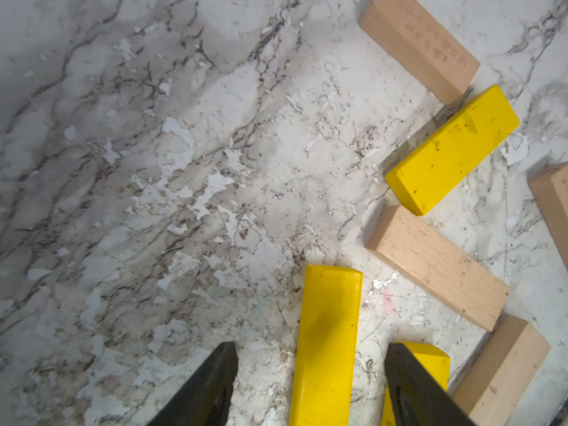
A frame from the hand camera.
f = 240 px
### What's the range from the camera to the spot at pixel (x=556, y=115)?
It's roughly 15.8 centimetres from the lens.

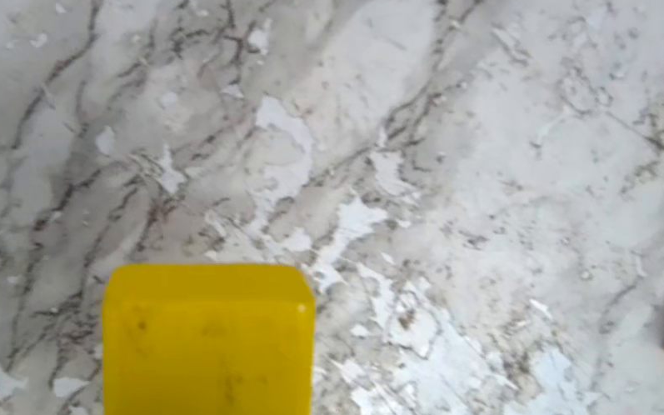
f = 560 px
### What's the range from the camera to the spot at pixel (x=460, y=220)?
It's roughly 17.0 centimetres from the lens.

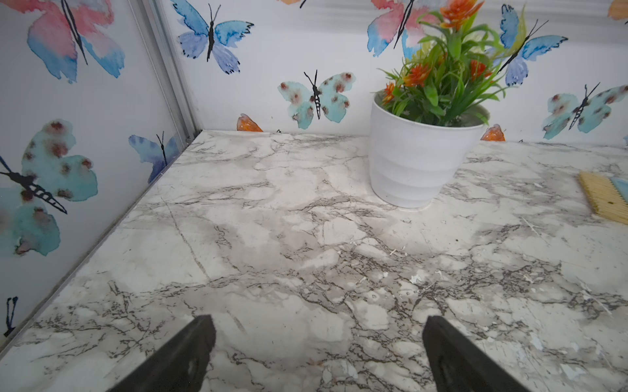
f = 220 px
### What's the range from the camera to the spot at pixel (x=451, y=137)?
It's roughly 21.2 centimetres from the lens.

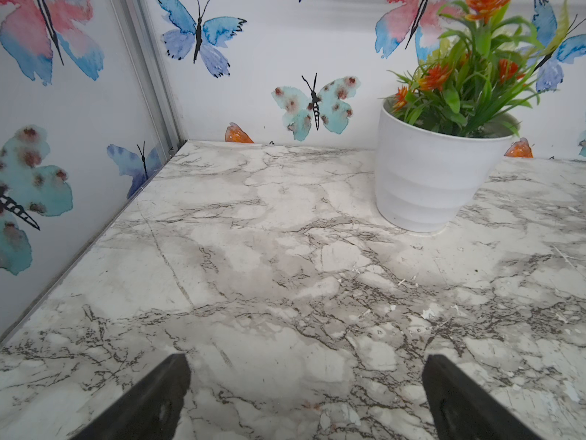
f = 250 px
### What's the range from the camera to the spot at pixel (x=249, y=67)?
It's roughly 42.1 centimetres from the lens.

